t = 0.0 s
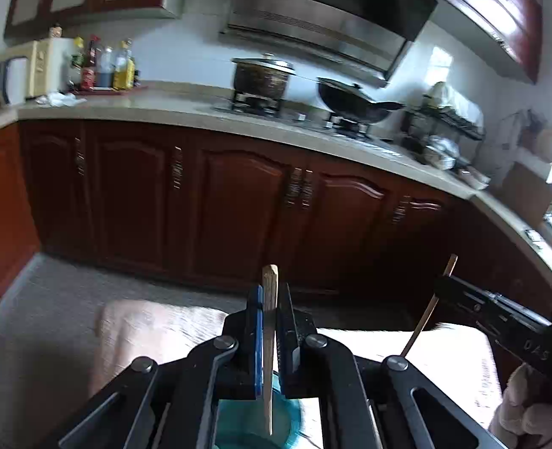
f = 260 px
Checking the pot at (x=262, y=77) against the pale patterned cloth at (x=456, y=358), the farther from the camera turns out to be the pot.
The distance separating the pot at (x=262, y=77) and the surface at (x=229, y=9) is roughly 489 millimeters.
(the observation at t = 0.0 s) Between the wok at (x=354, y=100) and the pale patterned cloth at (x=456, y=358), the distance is 913 millimeters.
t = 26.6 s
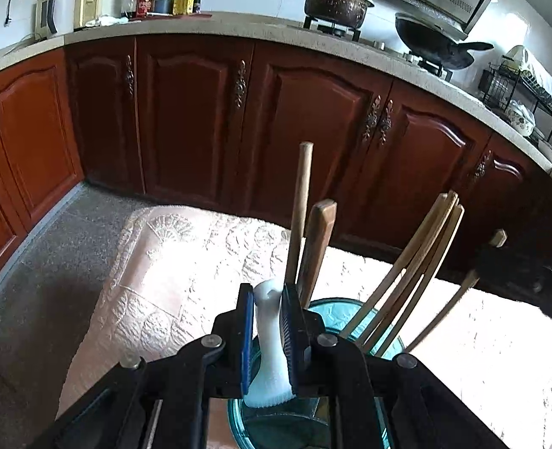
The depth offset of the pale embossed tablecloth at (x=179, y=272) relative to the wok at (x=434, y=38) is -315 millimeters.
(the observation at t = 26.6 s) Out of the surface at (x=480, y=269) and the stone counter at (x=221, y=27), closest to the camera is the surface at (x=480, y=269).
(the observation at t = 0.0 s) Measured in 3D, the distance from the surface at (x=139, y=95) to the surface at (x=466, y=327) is 1400 millimeters.
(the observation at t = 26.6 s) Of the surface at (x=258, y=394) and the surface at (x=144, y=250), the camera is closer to the surface at (x=258, y=394).
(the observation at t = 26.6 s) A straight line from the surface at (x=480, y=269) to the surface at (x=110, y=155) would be 1221 millimeters long.
